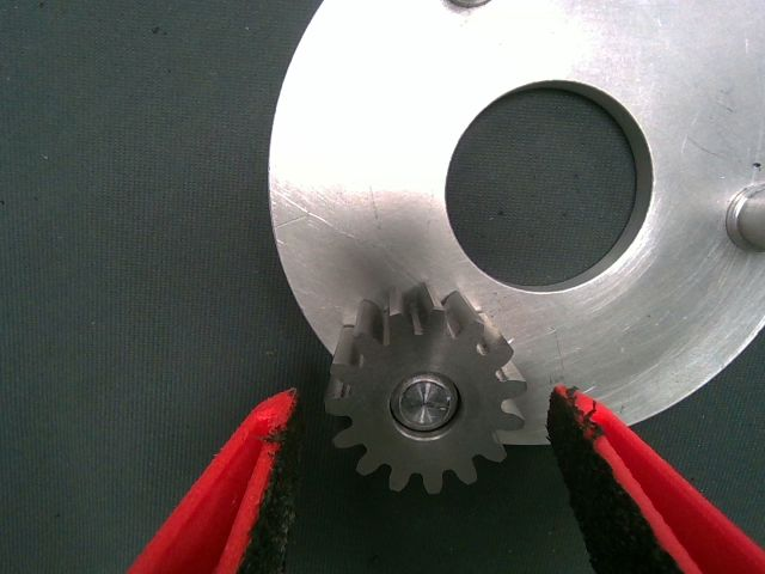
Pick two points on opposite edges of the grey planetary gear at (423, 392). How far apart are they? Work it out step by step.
Physical size ≈ 4.4 cm
Edges: (397, 292), (445, 472)
Apparent size = √((445 - 397)² + (472 - 292)²) = 186 px
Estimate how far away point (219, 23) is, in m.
0.109
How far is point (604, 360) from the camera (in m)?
0.122
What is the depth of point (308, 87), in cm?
10.6
